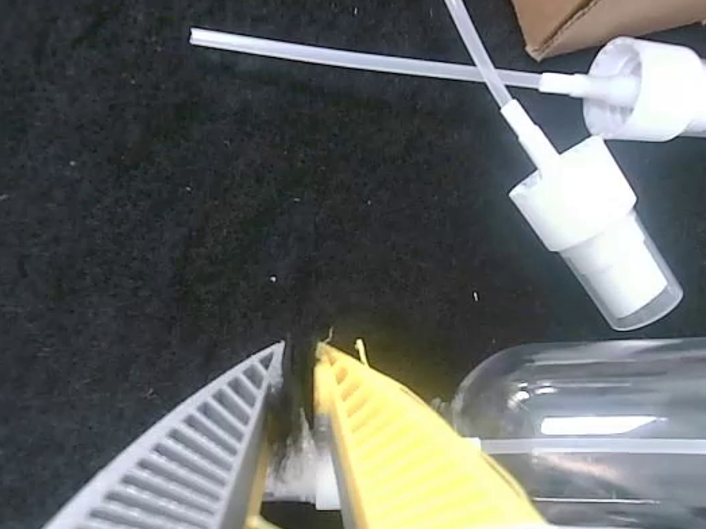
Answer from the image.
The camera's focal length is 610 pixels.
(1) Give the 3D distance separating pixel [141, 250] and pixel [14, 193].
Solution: My estimate is 31 mm.
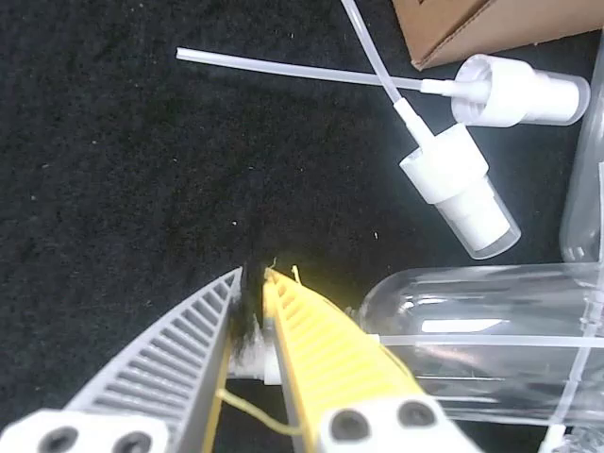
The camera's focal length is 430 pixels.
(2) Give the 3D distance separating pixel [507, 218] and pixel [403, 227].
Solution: My estimate is 34 mm.
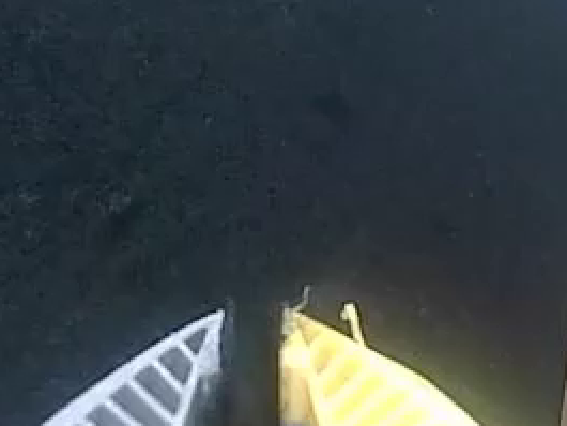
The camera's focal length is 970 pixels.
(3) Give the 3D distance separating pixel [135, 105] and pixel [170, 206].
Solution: My estimate is 33 mm.
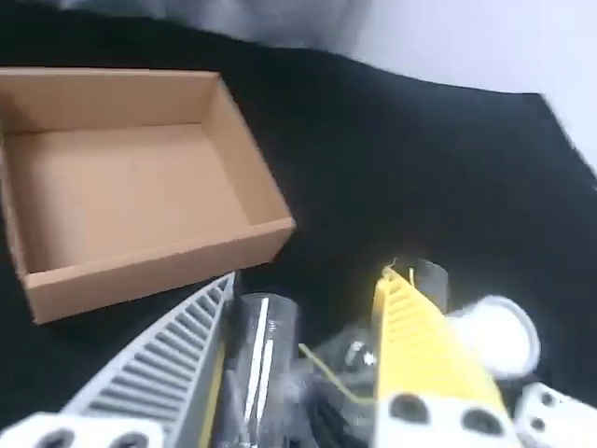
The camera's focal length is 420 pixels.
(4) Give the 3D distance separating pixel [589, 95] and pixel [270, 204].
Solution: My estimate is 630 mm.
